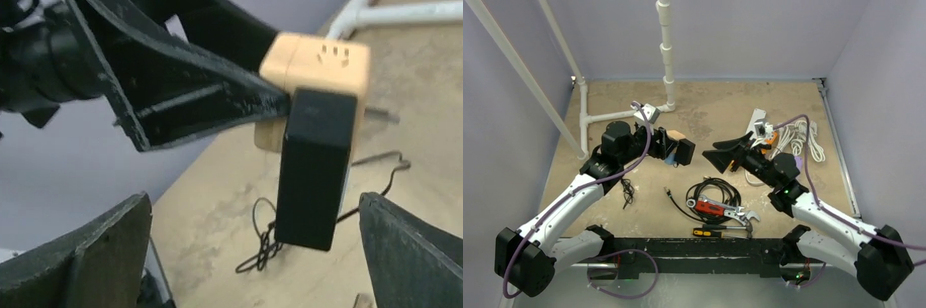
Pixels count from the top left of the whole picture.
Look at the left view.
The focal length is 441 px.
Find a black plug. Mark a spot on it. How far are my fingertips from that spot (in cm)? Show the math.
Where the fingertips would meet: pixel (255, 204), depth: about 14.8 cm
Black plug: pixel (315, 166), depth: about 19.5 cm
Ahead = object depth - fingertip depth = 19.5 - 14.8 = 4.7 cm
Right of the fingertips: about 2.6 cm
Down from the fingertips: about -0.8 cm
Distance = sqrt(ahead^2 + right^2 + down^2) = sqrt(4.7^2 + 2.6^2 + (-0.8)^2) = 5.4 cm
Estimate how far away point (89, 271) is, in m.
0.095
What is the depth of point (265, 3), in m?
0.751
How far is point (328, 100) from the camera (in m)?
0.208
